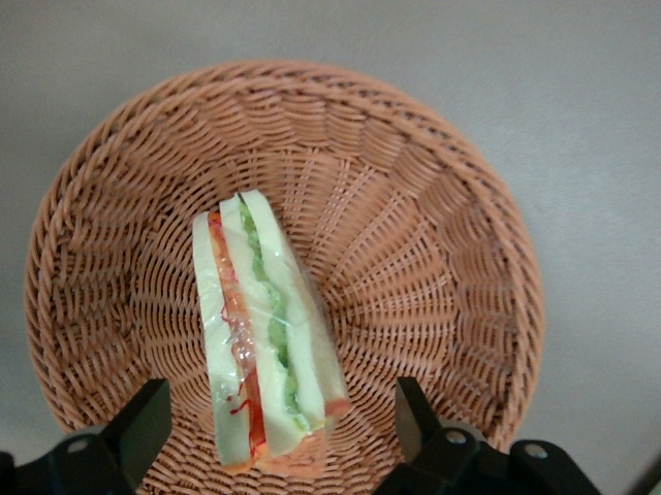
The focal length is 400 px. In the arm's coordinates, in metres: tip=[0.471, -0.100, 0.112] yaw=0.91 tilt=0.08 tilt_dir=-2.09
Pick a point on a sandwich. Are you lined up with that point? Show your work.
Sandwich: at (263, 350)
Spot straight below the gripper: (310, 359)
Offset right in the image ≈ -0.021 m
Offset up in the image ≈ 0.004 m
Image right, in the arm's axes = (cos(yaw), sin(yaw)) = (cos(0.91), sin(0.91)) = (0.614, 0.790)
Image up, in the arm's axes = (-sin(yaw), cos(yaw)) = (-0.790, 0.614)
Move = offset right × image right + offset up × image up = -0.021 × (0.614, 0.790) + 0.004 × (-0.790, 0.614) = (-0.016, -0.014) m
New position = tip + move = (0.471, -0.100) + (-0.016, -0.014) = (0.455, -0.114) m
Length of the move = √((-0.016)² + (-0.014)²) = 0.021 m
Lined up (within 0.02 m)? 0.021 ≥ 0.02, so no
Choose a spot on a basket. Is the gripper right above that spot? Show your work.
Basket: at (433, 237)
Spot straight below the gripper: (310, 359)
Offset right in the image ≈ 0.068 m
Offset up in the image ≈ 0.045 m
Image right, in the arm's axes = (cos(yaw), sin(yaw)) = (cos(0.91), sin(0.91)) = (0.614, 0.790)
Image up, in the arm's axes = (-sin(yaw), cos(yaw)) = (-0.790, 0.614)
Move = offset right × image right + offset up × image up = 0.068 × (0.614, 0.790) + 0.045 × (-0.790, 0.614) = (0.006, 0.081) m
New position = tip + move = (0.471, -0.100) + (0.006, 0.081) = (0.477, -0.019) m
Length of the move = √(0.006² + 0.081²) = 0.081 m
Lined up (within 0.02 m)? 0.081 ≥ 0.02, so no
